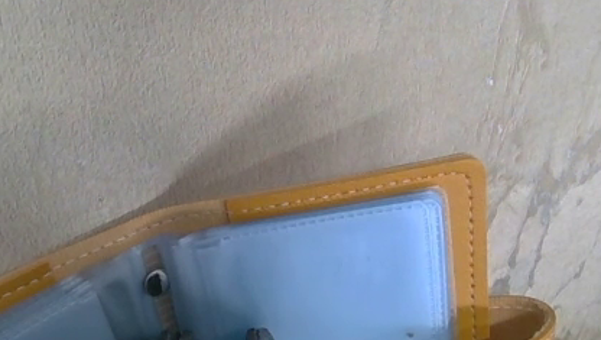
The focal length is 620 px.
Q1. I need to know: is the surface at (477, 232) over 20 cm from the camera?
[a] No
[b] Yes
A1. [a]

Q2. How far from the surface at (139, 295) is the surface at (353, 87)?
[a] 16.4 cm
[b] 8.2 cm
A2. [b]

Q3. What distance separates the surface at (230, 242) from the camera?
[a] 13.7 cm
[b] 6.6 cm
[c] 9.5 cm
A3. [a]

Q4. The surface at (139, 295) is how far from the camera?
[a] 28.5 cm
[b] 13.8 cm
[c] 6.6 cm
A4. [b]

Q5. What distance separates the surface at (243, 151) from the surface at (481, 324)?
[a] 16.8 cm
[b] 7.2 cm
[c] 11.0 cm
[d] 4.7 cm
A5. [b]

Q6. What's the camera depth reading for the surface at (481, 324)?
[a] 7.3 cm
[b] 31.9 cm
[c] 15.2 cm
A6. [c]

